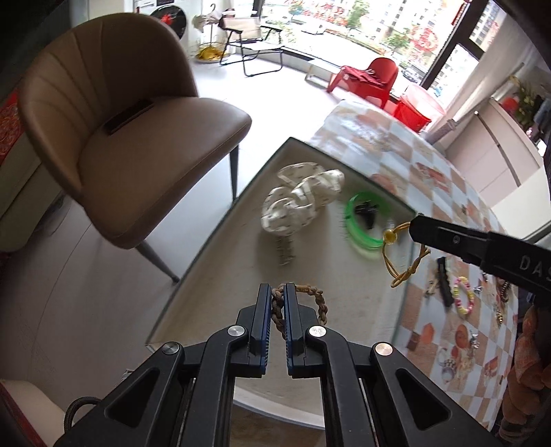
- viewer distance to the spot at pixel column 191, row 166: 406 millimetres
- the spot at pixel column 313, row 60 observed depth: 1413 millimetres
- dist the spot at pixel column 191, row 166 to the spot at pixel column 230, row 133: 139 millimetres
- greater camera distance (the spot at pixel column 155, row 254, the spot at pixel column 425, row 217): the spot at pixel column 155, row 254
- the spot at pixel column 384, row 79 depth (from camera): 1174 millimetres
